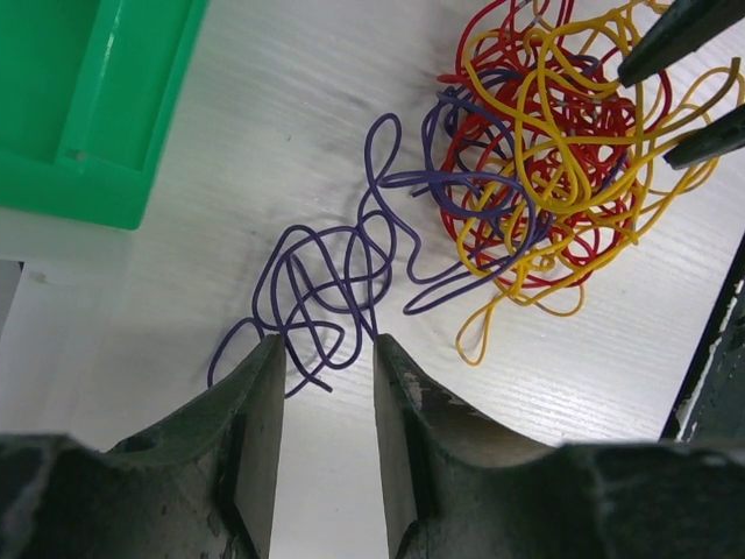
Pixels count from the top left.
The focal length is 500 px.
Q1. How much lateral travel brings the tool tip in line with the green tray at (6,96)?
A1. 9.4 cm left.

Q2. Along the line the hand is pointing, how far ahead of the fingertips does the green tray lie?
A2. Still 5.4 cm.

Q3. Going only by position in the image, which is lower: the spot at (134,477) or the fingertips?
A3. In the image, the spot at (134,477) appears lower than the fingertips.

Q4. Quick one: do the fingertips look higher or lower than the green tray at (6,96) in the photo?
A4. The fingertips are lower in the photo.

